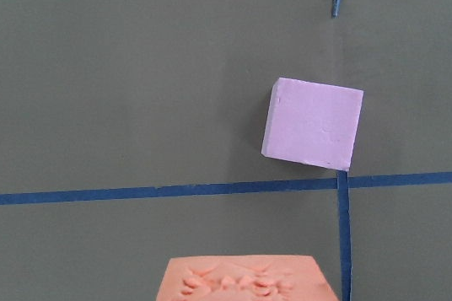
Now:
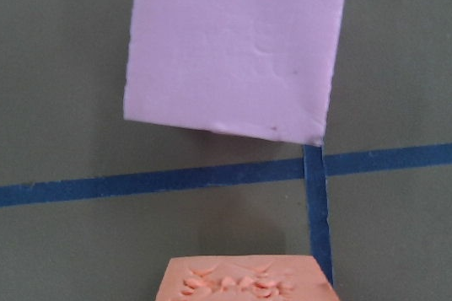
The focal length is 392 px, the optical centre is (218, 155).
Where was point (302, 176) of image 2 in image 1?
[336, 187]
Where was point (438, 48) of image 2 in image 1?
[409, 124]
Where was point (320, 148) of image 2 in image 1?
[346, 173]
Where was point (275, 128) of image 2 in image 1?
[329, 163]
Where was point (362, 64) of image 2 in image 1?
[369, 131]
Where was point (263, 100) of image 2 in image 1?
[324, 151]
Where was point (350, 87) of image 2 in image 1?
[362, 142]
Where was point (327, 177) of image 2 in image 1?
[349, 188]
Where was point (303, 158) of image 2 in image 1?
[336, 178]
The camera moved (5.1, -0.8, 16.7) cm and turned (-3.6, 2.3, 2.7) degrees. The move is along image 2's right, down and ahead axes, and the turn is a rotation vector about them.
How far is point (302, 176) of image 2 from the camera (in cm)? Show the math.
Same point in image 1: (336, 187)
Lens distortion: small
Without the rotation = (336, 187) rotated by (3.6, -2.3, -2.7) degrees = (320, 157)
Disparity in y = 157 − 176 = -19 px
Pixels from centre = 157 − 155 = 2 px
Depth = (focal length × move down − pixels from centre × move ahead) ÷ disparity = (392 × (-0.8) − 2 × 16.7) ÷ (-19) = (-313.6 − 33.4) ÷ (-19) = -347 ÷ (-19) = 18.3 cm
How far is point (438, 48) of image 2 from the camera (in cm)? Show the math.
Same point in image 1: (409, 124)
Lens distortion: small
Without the rotation = (409, 124) rotated by (3.6, -2.3, -2.7) degrees = (389, 91)
Disparity in x = 389 − 438 = -49 px
Pixels from centre = 389 − 218 = 171 px
Depth = (focal length × move right − pixels from centre × move ahead) ÷ disparity = (392 × 5.1 − 171 × 16.7) ÷ (-49) = (1999.2 − 2855.7) ÷ (-49) = -856.5 ÷ (-49) = 17.5 cm
